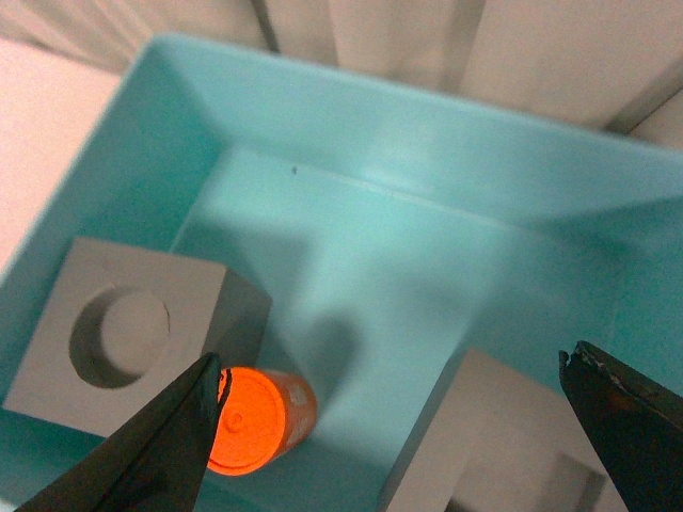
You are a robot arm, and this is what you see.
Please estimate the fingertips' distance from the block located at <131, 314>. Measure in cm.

Approximately 17.1 centimeters.

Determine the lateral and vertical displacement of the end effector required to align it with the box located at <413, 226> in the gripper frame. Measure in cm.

Aligning the claw with the box located at <413, 226> in the gripper frame takes 4.1 centimeters to the right and 5.9 centimeters down.

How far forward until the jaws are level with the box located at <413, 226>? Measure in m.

I'd say 0.195 meters.

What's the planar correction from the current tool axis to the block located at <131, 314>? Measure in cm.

Shift 11.9 centimeters to the left and 6.6 centimeters down.

